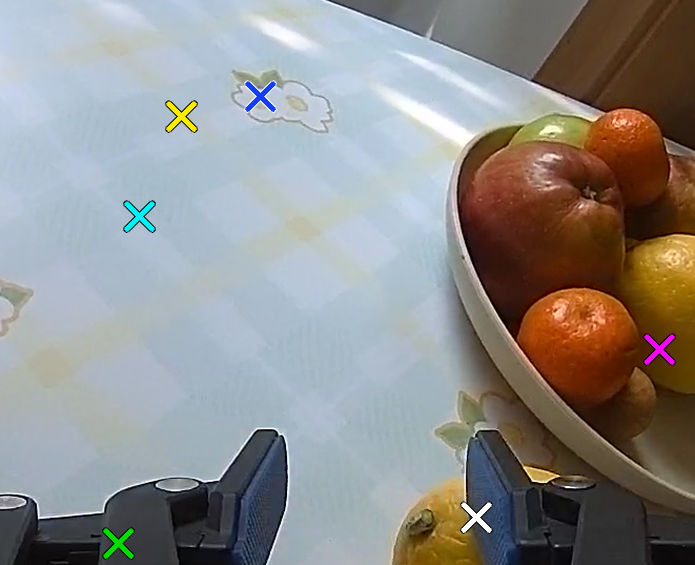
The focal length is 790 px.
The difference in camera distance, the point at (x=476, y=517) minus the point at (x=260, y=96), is -18.1 centimeters.
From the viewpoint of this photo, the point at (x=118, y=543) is 8.5 centimeters away.
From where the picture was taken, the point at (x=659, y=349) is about 26.9 centimeters away.
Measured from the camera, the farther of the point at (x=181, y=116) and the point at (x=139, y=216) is the point at (x=181, y=116).
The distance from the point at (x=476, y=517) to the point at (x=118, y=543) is 6.9 centimeters.
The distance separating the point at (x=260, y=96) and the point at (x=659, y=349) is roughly 18.5 centimeters.
